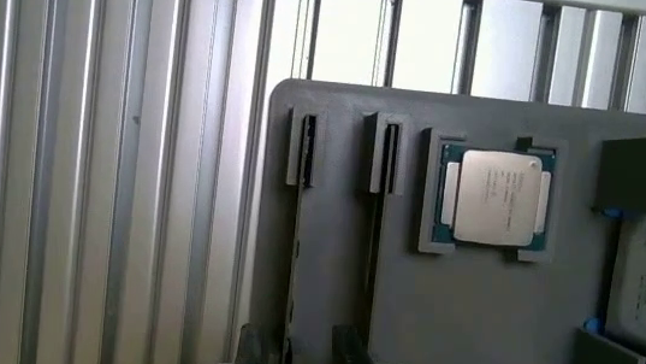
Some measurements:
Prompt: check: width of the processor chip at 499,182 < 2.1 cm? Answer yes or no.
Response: no

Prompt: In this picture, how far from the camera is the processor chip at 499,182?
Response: 21.4 cm

